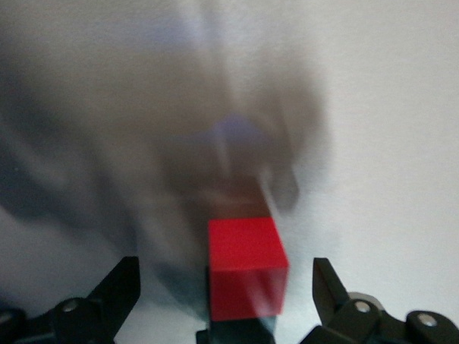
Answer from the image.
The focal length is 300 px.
left/right distance from the fingertips to the red cube
(Unit: mm)
=> 12 mm right
Can you tell how far the red cube is from the camera?
1) 125 mm
2) 518 mm
3) 254 mm
4) 61 mm
=> 1) 125 mm
